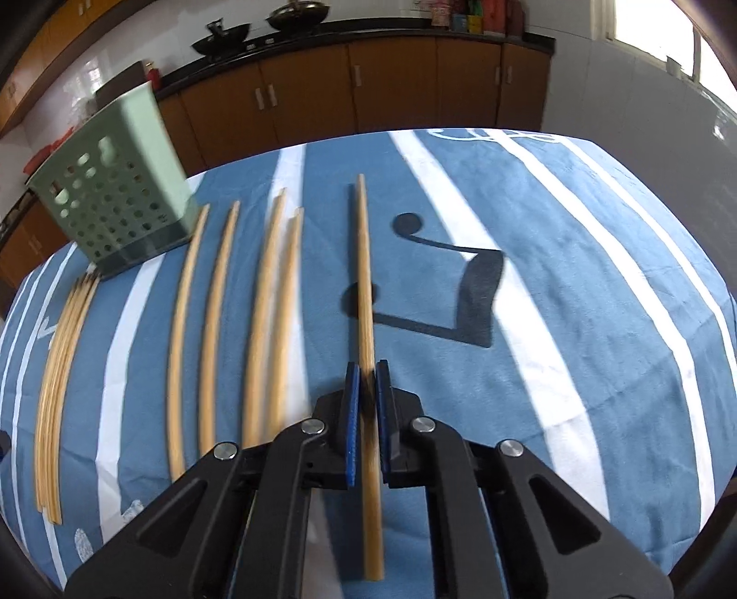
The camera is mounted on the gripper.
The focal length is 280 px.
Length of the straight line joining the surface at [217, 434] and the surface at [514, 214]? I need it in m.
0.239

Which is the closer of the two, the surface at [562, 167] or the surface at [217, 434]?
surface at [217, 434]

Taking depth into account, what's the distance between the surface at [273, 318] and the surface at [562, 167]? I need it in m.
0.330

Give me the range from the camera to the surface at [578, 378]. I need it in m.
0.112

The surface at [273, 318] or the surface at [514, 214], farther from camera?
surface at [514, 214]

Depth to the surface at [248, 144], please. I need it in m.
1.074

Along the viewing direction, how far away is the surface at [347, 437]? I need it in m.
0.075

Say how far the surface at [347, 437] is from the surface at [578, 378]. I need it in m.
0.119

